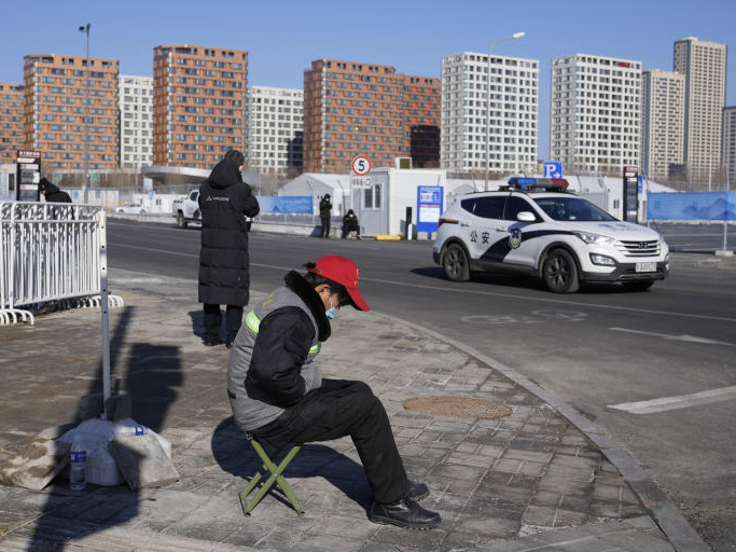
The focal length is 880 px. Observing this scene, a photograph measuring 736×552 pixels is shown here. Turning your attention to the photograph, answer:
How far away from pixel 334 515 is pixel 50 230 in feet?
26.4

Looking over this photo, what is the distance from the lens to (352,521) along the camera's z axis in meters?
4.33

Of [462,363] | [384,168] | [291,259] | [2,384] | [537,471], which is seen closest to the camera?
[537,471]

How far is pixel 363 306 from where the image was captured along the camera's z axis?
13.8 ft

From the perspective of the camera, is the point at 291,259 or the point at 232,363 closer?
the point at 232,363

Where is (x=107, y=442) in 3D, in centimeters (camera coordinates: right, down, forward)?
(-143, 91, 477)

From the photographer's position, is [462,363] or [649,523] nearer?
[649,523]

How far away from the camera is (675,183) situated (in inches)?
2838

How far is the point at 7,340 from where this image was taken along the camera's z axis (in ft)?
30.6

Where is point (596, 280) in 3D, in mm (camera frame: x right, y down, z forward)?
(3691, 75, 14478)

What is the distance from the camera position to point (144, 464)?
472cm

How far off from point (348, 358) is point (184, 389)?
202 centimetres

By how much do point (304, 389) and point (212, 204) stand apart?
5.11 m

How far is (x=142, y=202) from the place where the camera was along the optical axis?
72782mm

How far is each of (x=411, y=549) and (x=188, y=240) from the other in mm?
28392

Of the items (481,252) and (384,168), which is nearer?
(481,252)

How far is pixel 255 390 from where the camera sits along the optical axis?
420 centimetres

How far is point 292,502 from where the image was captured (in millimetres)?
4352

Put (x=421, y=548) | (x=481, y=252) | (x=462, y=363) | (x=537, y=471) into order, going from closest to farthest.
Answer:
(x=421, y=548) → (x=537, y=471) → (x=462, y=363) → (x=481, y=252)

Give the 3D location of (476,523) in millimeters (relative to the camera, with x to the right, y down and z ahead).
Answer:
(524, 1195, 4326)

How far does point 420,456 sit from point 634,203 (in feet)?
72.6

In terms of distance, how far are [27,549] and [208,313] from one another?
5358 millimetres

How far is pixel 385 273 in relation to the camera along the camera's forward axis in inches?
743
